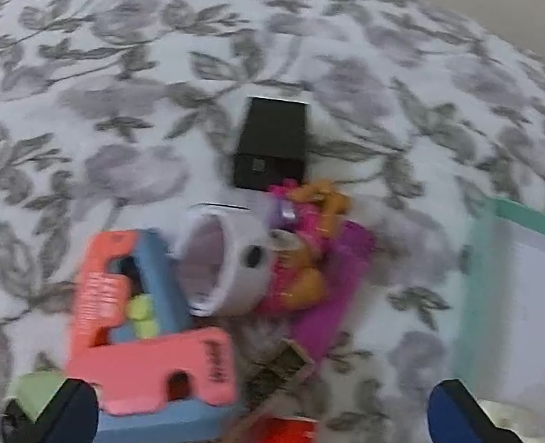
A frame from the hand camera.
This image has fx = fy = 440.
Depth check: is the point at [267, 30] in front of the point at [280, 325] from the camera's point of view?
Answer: no
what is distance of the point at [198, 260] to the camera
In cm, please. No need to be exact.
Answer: 21 cm
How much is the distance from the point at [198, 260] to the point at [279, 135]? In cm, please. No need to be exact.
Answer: 8 cm
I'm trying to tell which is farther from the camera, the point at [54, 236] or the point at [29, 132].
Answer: the point at [29, 132]
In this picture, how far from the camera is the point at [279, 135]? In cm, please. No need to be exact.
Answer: 24 cm
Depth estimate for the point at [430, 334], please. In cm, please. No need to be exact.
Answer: 22 cm
